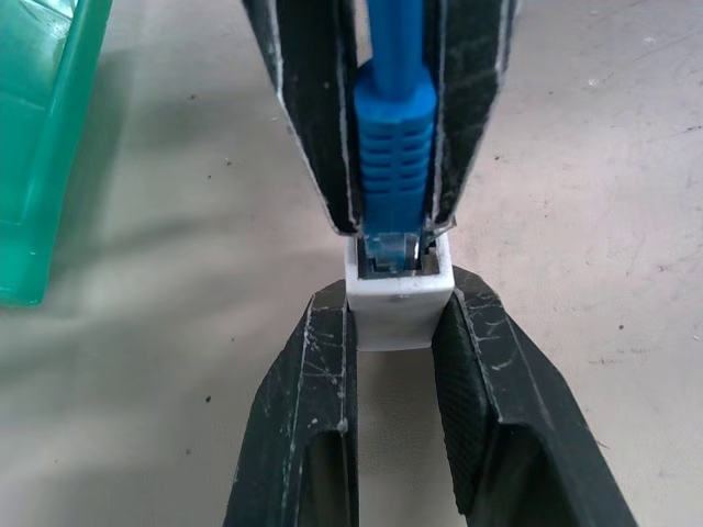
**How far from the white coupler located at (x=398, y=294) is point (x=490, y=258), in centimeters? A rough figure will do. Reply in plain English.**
Point (x=490, y=258) and the white coupler located at (x=398, y=294) sit about 4 centimeters from each other.

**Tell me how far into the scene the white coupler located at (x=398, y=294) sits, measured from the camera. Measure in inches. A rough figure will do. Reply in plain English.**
Measured from the camera, the white coupler located at (x=398, y=294) is 3 inches away.

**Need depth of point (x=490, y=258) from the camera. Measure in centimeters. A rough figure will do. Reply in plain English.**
From the viewpoint of this photo, point (x=490, y=258) is 11 centimeters away.

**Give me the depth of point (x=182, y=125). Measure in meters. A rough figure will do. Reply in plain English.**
From the lens, point (x=182, y=125) is about 0.14 meters away.

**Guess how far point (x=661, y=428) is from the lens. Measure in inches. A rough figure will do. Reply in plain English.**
Point (x=661, y=428) sits 3 inches from the camera.

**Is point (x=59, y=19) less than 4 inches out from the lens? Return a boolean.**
false

